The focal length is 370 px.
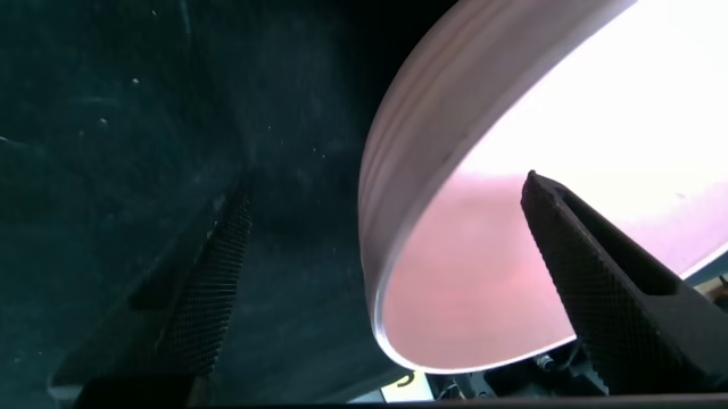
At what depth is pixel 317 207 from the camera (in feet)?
0.501

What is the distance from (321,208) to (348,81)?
2.19 inches

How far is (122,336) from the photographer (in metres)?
0.068

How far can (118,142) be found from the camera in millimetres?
109

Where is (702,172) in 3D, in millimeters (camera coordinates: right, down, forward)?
(129, -12, 136)

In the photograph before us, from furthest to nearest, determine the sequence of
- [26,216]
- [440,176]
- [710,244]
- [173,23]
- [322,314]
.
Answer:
[322,314]
[710,244]
[26,216]
[173,23]
[440,176]

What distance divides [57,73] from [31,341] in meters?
0.127

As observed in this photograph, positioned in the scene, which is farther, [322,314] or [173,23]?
[322,314]

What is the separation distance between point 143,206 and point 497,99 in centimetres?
11.9

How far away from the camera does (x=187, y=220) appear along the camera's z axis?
137 mm

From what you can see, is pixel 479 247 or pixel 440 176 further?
pixel 479 247

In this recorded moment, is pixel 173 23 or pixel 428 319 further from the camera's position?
pixel 428 319

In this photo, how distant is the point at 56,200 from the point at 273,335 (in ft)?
0.423

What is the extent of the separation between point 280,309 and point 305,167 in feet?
0.300

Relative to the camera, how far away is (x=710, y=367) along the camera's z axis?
60 mm

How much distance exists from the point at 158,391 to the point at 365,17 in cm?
10.4

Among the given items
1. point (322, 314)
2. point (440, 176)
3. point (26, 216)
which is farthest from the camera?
point (322, 314)

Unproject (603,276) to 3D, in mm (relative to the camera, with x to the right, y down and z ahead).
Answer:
(55, 16, 81)

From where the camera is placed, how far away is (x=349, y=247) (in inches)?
6.92

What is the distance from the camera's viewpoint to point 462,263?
151mm

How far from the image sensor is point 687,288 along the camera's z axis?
0.244 feet

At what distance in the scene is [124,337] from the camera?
0.067m

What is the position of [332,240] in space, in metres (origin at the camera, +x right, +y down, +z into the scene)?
(-0.011, 0.017, 0.169)
